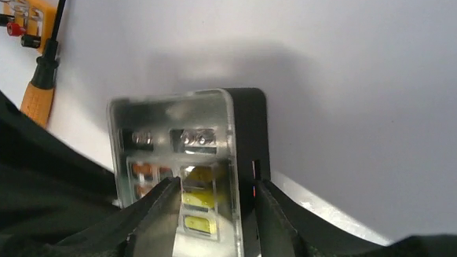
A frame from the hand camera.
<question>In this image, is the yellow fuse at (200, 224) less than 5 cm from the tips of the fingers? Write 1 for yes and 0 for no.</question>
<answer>1</answer>
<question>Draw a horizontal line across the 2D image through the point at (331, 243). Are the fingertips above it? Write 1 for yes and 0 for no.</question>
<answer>1</answer>
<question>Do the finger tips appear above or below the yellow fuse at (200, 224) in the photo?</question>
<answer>above</answer>
